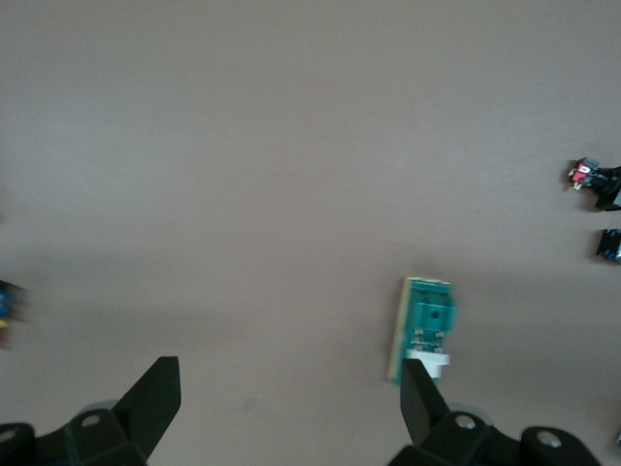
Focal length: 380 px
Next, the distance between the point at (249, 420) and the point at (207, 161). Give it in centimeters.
29.8 cm.
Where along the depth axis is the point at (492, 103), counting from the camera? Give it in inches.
16.5 in.
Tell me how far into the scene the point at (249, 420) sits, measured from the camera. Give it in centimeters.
43.1 cm.
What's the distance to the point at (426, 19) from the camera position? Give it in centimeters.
40.9 cm.
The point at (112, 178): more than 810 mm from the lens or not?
Nope.
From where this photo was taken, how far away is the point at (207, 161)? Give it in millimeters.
409 mm.
